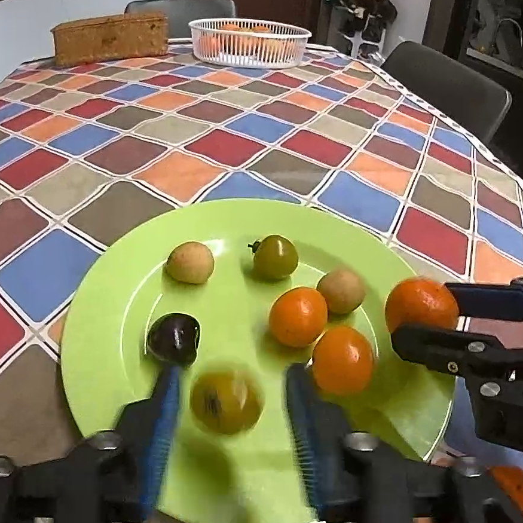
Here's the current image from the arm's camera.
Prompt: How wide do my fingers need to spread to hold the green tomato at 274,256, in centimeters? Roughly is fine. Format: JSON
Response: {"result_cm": 3}

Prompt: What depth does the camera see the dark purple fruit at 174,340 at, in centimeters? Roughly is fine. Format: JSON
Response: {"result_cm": 18}

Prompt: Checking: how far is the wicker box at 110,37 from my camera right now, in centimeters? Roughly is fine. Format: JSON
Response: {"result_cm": 63}

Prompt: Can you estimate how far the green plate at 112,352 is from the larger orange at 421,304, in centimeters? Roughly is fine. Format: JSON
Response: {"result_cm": 16}

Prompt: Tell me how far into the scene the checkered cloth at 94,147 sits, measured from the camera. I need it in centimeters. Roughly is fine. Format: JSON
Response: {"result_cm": 36}

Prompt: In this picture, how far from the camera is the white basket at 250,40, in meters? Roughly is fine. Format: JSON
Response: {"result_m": 0.59}

